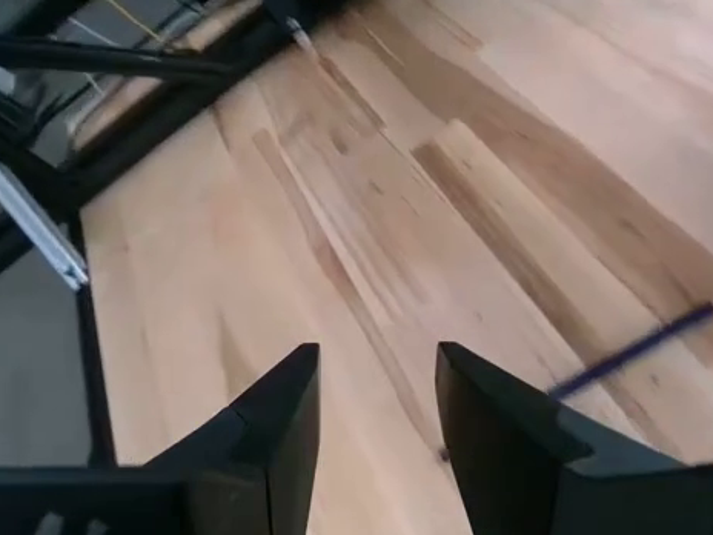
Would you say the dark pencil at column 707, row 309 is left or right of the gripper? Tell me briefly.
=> I'm going with right.
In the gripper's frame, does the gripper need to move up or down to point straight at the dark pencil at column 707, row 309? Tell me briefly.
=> You'd move down.
